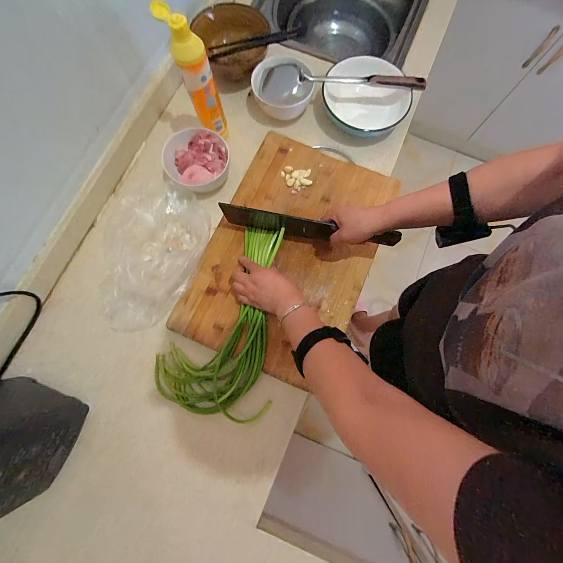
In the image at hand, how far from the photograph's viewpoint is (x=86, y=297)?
0.572 metres

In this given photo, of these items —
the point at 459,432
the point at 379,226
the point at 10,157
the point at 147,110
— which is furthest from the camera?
the point at 147,110

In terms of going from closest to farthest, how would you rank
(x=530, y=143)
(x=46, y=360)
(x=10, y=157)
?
(x=10, y=157) < (x=46, y=360) < (x=530, y=143)

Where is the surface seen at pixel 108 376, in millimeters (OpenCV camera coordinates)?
(-320, 176, 544)

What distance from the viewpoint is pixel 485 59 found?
0.965 meters

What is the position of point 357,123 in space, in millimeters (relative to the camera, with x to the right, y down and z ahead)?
(190, -387, 653)

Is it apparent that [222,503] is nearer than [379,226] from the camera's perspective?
No

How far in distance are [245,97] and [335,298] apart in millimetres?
513

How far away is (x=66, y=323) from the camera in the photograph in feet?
1.851

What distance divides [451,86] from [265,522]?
1.574 m

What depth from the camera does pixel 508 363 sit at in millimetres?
202

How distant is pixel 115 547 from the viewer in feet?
1.642

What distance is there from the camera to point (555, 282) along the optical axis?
19.3 cm

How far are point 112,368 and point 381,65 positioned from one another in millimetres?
843

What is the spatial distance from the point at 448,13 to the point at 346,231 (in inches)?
37.16

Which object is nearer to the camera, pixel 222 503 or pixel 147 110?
pixel 222 503

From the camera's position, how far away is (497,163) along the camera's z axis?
325 mm

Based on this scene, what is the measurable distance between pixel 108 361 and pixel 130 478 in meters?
0.209

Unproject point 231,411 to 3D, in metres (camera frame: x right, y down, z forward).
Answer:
(-0.085, 0.227, 0.502)

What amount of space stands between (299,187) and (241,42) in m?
0.346

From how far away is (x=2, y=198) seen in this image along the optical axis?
486mm

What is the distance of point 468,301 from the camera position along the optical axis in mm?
282

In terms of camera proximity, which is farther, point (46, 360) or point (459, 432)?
point (46, 360)
